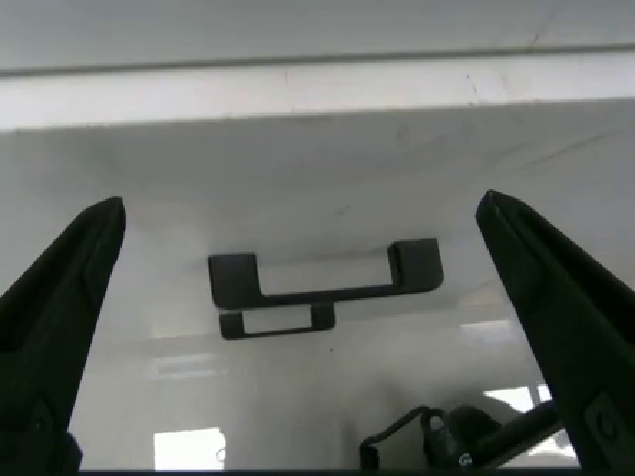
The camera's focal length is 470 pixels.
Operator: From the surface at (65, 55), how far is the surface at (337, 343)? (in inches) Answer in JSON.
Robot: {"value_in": 8.2}
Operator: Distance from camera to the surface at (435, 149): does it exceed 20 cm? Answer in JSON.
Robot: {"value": false}
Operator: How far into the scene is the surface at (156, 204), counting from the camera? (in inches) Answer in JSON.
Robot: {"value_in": 5.5}
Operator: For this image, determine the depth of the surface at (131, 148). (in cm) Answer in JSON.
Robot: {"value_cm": 11.4}
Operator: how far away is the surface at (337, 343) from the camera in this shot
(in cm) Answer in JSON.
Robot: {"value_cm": 27.1}
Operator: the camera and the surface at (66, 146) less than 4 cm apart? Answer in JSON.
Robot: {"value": false}
